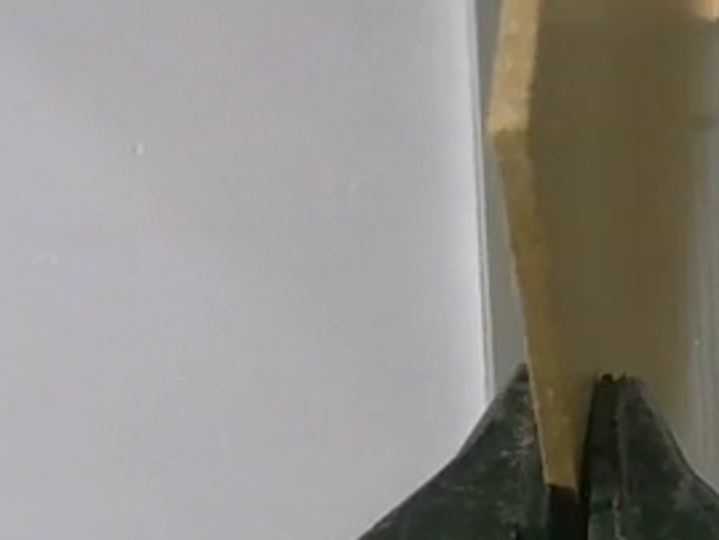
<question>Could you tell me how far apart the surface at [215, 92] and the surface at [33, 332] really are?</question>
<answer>191 mm.</answer>
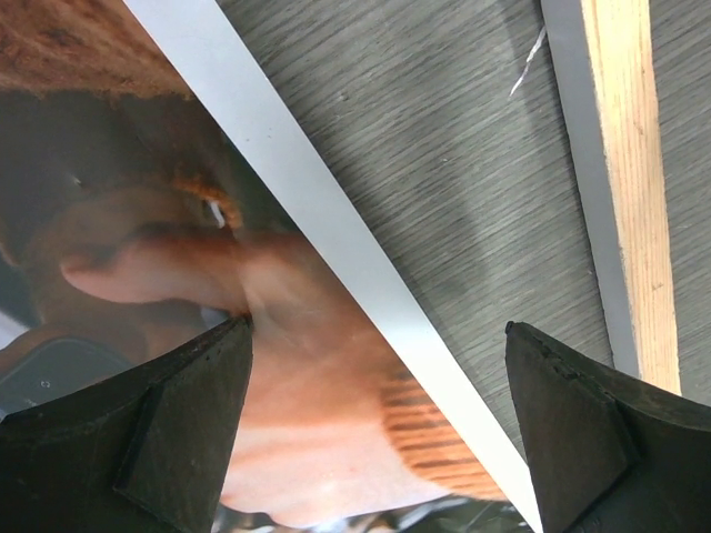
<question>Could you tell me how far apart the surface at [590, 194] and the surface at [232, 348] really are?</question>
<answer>115 mm.</answer>
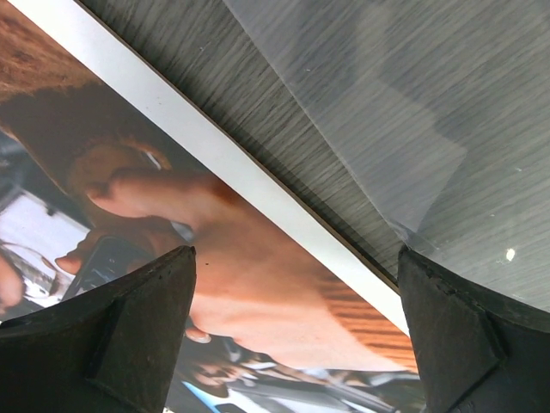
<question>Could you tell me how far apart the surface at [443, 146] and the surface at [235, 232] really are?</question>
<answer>88 mm.</answer>
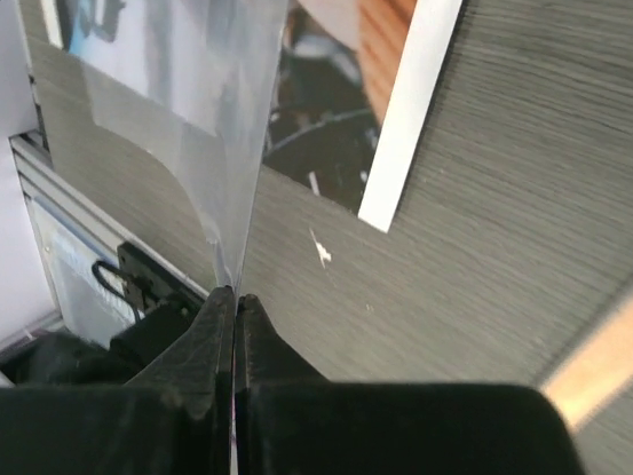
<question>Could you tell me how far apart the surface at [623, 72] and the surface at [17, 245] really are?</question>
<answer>626 mm.</answer>
